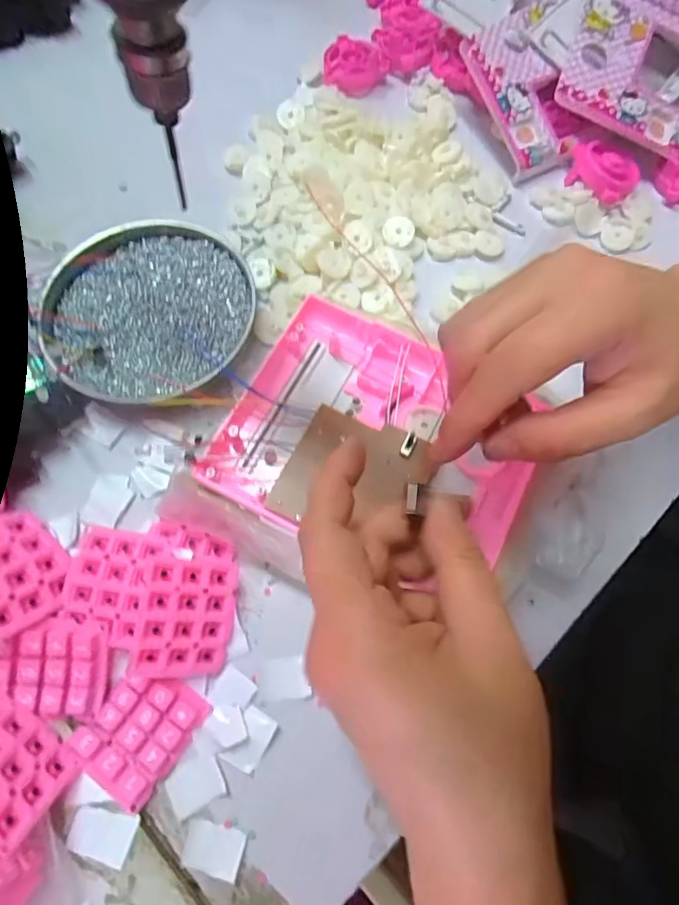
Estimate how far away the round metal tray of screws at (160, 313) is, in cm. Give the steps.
Edges: (38, 313), (256, 313)
Actual span: about 14.5 cm
Span in the image = 256 - 38 = 218 px
Focal length: about 500 px
Distance = focal length * actual span / span in the image = 500 * 14.5 / 218 = 33.3 cm
